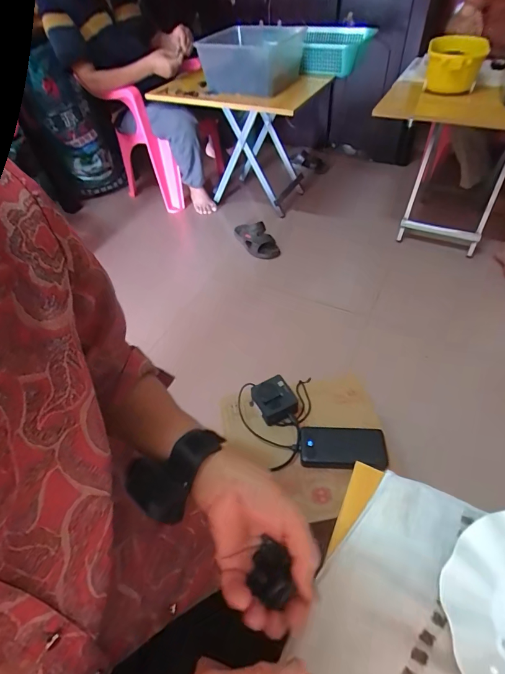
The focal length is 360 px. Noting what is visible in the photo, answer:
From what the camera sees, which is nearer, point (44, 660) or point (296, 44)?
point (44, 660)

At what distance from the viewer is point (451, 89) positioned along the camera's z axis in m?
1.152

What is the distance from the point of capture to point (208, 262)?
5.865 feet

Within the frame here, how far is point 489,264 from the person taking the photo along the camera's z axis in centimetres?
132.0

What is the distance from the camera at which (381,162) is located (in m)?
1.962

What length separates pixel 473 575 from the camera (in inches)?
12.35

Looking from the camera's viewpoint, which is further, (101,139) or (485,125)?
(101,139)

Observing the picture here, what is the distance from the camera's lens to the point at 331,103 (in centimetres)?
166.5

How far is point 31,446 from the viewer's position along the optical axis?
0.783ft

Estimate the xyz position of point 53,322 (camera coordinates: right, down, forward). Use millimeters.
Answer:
(-124, -9, 222)

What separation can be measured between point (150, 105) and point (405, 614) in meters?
1.606

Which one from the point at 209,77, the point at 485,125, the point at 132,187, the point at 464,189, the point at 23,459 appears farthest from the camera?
the point at 132,187

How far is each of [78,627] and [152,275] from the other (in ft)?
5.728

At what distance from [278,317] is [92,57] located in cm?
127.8

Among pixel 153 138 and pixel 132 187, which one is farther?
pixel 132 187

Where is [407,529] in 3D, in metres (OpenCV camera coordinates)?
(0.153, 0.190, 0.354)

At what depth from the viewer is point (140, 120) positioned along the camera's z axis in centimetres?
141.3

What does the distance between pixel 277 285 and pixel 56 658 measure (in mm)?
1566

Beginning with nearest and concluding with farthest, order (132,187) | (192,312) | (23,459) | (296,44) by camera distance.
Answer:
(23,459) → (296,44) → (132,187) → (192,312)

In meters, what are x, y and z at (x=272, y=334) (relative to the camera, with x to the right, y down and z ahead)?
(0.106, -0.015, 1.876)

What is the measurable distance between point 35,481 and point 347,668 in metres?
0.287

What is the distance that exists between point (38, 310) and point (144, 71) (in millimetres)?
1497

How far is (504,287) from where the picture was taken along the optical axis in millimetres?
1294
